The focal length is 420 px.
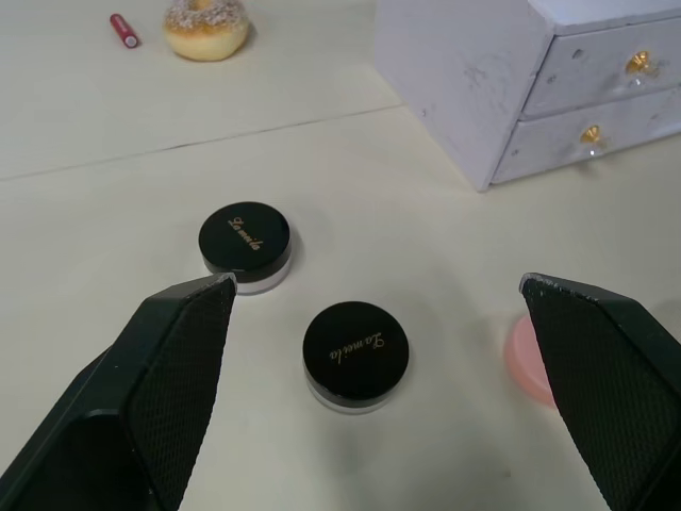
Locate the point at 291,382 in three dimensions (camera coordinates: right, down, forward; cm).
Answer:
(-2.5, 6.7, 21.8)

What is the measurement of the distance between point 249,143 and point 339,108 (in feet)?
0.292

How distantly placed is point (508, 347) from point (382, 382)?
0.257ft

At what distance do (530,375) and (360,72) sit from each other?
31.3 centimetres

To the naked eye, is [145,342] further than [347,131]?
No

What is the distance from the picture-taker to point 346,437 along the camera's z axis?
20.3 centimetres

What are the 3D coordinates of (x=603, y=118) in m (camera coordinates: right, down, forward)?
(0.186, -0.093, 0.293)

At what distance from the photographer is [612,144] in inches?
12.82

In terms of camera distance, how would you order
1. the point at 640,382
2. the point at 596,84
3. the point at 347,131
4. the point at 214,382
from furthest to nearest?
the point at 347,131 > the point at 596,84 > the point at 214,382 > the point at 640,382

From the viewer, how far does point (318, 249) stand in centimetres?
27.3

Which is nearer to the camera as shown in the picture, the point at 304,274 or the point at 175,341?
the point at 175,341

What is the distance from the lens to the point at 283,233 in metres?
0.250

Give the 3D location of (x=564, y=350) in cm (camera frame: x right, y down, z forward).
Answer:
(4.5, 2.0, 8.4)

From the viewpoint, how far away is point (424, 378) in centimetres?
22.2

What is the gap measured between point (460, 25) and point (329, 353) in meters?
0.229

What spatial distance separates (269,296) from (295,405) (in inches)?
2.62

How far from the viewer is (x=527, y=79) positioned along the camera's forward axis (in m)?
0.239

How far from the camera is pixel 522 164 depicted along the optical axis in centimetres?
30.0

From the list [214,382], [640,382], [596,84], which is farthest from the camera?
[596,84]

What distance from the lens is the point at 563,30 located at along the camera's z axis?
220 mm

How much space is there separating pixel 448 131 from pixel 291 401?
9.07 inches

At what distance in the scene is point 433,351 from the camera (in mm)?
232
